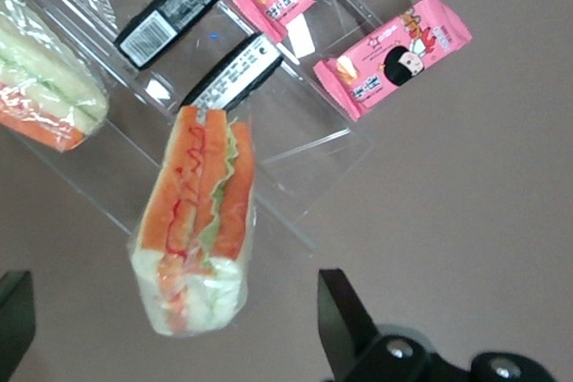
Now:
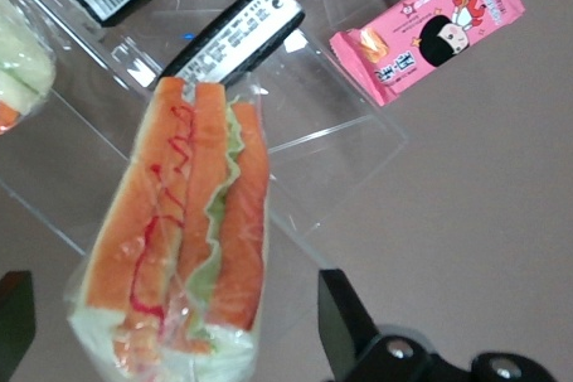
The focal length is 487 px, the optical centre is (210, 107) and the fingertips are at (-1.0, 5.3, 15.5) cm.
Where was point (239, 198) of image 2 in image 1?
[233, 187]
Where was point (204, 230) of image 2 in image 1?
[209, 206]
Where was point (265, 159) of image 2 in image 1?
[252, 162]
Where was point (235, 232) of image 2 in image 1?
[229, 208]
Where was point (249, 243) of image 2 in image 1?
[238, 215]
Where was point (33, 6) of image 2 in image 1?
[91, 59]
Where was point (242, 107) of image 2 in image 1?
[238, 126]
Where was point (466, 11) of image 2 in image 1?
[420, 42]
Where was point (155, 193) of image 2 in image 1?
[179, 185]
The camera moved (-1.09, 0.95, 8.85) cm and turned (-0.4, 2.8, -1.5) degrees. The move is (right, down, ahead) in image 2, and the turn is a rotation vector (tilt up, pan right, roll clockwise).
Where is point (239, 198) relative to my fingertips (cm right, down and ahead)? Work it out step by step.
In image 1: (233, 187)
Lens distortion: small
Corrected for the turn = (233, 187) rotated by (0.4, -2.8, 1.5) degrees = (207, 184)
Disparity in x = 207 − 239 = -32 px
Pixels from centre = 207 − 210 = -3 px
Depth = (focal length × move right − pixels from centre × move ahead) / disparity = (487 × (-1.09) − (-3) × 8.85) / (-32) = (-530.83 − (-26.55)) / (-32) = -504.28 / (-32) = 15.8 cm
Right of the camera = (x − centre x) × depth / focal length = (239 − 210) × 15.8 / 487 = 0.9 cm
Down from the camera = (y − centre y) × depth / focal length = (198 − 107) × 15.8 / 487 = 3.0 cm
Offset = (right, down, depth) − fingertips = (0.9, 3.0, 15.8) − (-1.0, 5.3, 15.5) = (1.9, -2.3, 0.3) cm
Between the fingers? no
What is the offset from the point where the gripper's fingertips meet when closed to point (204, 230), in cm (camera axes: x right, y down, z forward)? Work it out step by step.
In image 1: (209, 206)
Lens distortion: small
Corrected for the turn = (209, 206) rotated by (0.4, -2.8, 1.5) degrees = (183, 202)
Disparity in y = 202 − 230 = -28 px
Pixels from centre = 202 − 107 = 95 px
Depth = (focal length × move down − pixels from centre × move ahead) / disparity = (487 × 0.95 − 95 × 8.85) / (-28) = (462.65 − 840.75) / (-28) = -378.1 / (-28) = 13.5 cm
Right of the camera = (x − centre x) × depth / focal length = (204 − 210) × 13.5 / 487 = -0.2 cm
Down from the camera = (y − centre y) × depth / focal length = (230 − 107) × 13.5 / 487 = 3.4 cm
Offset = (right, down, depth) − fingertips = (-0.2, 3.4, 13.5) − (-1.0, 5.3, 15.5) = (0.8, -1.9, -2.0) cm
Between the fingers? no
